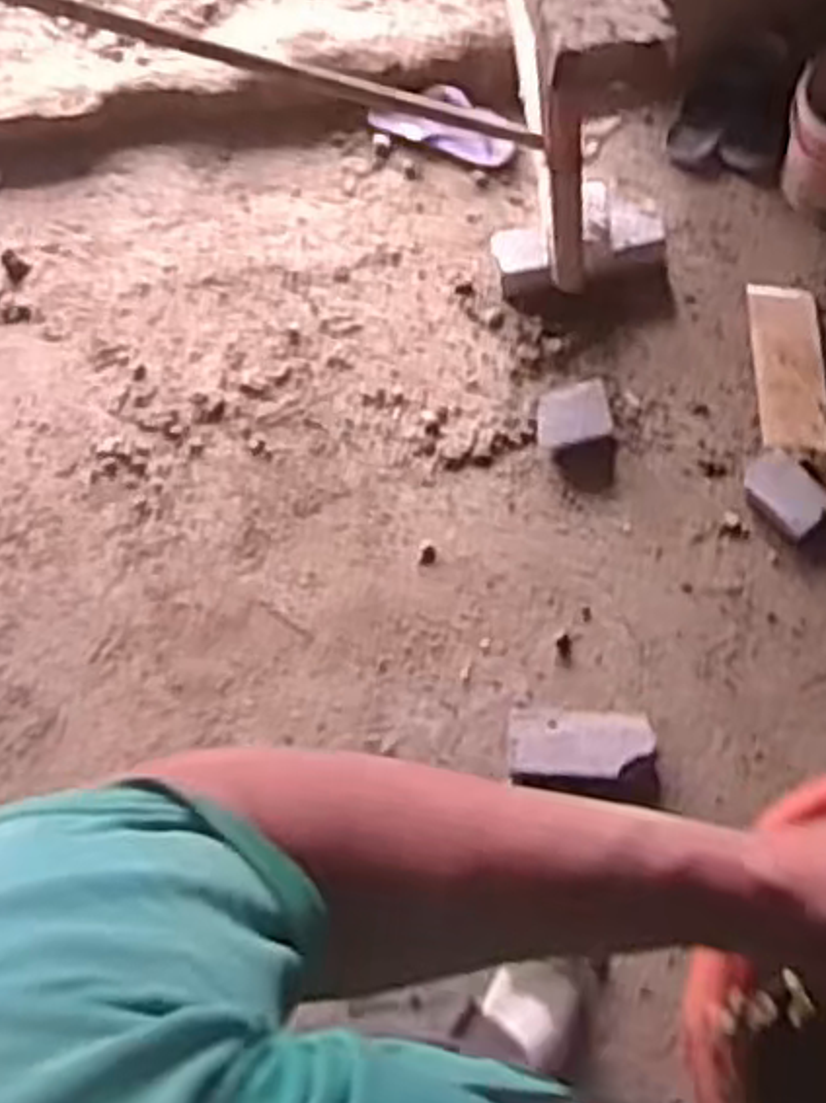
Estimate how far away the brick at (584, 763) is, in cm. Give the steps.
Opposite edges: (506, 746), (659, 762)
Real size ≈ 18.6 cm
Size in the image = sqrt((659 - 506)^2 + (762 - 746)^2) = 154 px
Focal length ≈ 1200 px
Depth = focal length * real size / size in the image = 1200 * 18.6 / 154 = 144.9 cm
